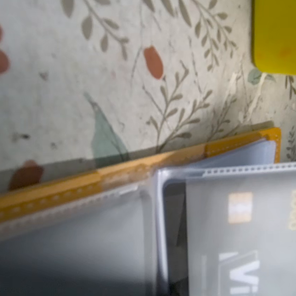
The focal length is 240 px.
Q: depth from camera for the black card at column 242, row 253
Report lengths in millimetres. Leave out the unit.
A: 84
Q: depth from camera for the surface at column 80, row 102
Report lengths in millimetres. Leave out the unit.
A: 68
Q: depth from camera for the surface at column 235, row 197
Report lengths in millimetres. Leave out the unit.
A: 81
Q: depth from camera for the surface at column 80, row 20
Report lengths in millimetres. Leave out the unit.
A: 65
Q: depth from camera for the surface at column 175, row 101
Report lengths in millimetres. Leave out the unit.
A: 86
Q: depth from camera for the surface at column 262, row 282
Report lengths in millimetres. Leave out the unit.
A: 86
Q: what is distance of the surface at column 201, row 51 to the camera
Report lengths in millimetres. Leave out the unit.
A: 90
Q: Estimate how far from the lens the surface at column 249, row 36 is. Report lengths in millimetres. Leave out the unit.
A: 104
